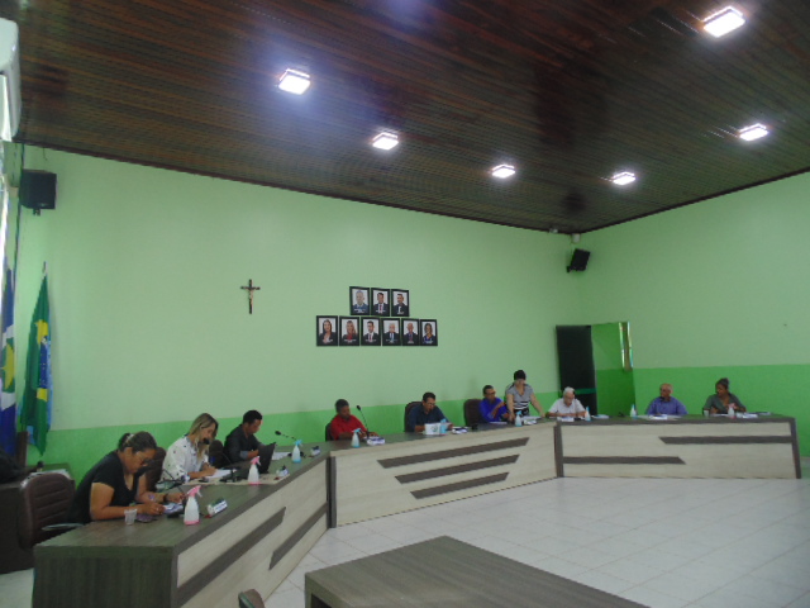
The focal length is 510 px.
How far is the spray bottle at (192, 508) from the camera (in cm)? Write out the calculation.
Endpoints: (192, 488), (192, 525)
True span ≈ 21.0 cm
Apparent span = 525 − 488 = 37 px
Distance from the camera = focal length × true span ÷ apparent span = 510 × 21.0 ÷ 37 = 289.5 cm
